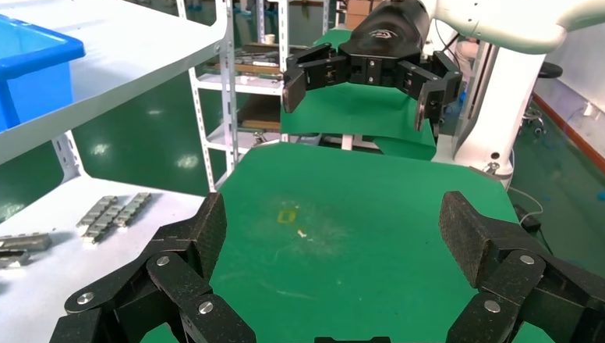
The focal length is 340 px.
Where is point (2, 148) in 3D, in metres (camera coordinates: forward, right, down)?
(0.284, -0.249, -0.019)

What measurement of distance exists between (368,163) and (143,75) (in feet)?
1.765

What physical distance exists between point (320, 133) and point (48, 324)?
1.186 m

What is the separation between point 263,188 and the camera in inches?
28.05

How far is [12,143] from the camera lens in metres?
0.290

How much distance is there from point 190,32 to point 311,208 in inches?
15.51

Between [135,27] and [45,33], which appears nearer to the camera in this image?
[45,33]

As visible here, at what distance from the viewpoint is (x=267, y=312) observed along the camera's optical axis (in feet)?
1.532

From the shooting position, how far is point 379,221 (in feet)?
2.114

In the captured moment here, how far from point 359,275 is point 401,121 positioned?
106.0 centimetres

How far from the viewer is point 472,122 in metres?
1.965

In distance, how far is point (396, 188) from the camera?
0.738m

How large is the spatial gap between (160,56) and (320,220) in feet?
1.257

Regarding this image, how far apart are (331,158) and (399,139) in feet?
2.591

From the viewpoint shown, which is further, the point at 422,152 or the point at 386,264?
the point at 422,152

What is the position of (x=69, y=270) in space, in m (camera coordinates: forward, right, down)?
(0.650, -0.448, 0.191)

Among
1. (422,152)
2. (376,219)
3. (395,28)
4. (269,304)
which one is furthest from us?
(422,152)

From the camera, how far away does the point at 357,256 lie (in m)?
0.564

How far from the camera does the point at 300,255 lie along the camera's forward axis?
1.838 feet

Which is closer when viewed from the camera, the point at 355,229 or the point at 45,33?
the point at 45,33

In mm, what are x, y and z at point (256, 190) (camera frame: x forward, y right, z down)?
(708, -95, 39)

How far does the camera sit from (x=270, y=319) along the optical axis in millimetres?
459

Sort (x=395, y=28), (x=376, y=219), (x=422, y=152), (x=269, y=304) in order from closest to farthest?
1. (x=395, y=28)
2. (x=269, y=304)
3. (x=376, y=219)
4. (x=422, y=152)
